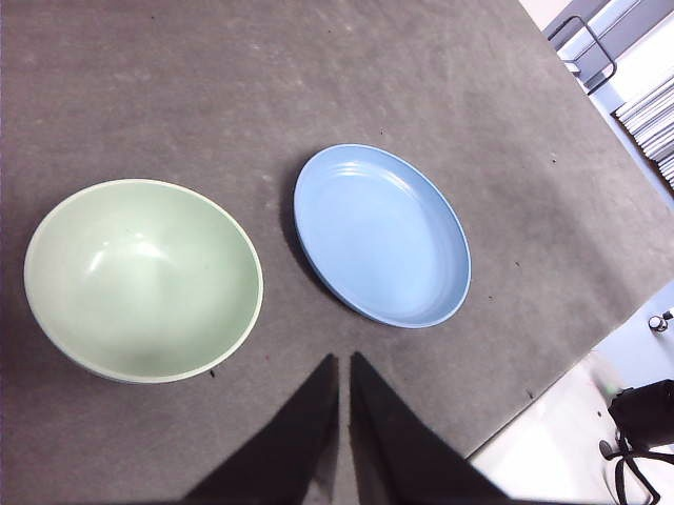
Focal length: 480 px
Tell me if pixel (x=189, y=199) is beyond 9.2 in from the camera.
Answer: yes
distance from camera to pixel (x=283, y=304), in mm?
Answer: roughly 392 mm
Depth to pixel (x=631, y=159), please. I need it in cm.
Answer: roughly 92.5 cm
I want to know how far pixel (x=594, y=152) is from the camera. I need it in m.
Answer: roughly 0.854 m
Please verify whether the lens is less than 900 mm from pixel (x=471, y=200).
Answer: yes
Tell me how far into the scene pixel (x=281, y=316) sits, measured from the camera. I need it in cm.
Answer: roughly 38.7 cm
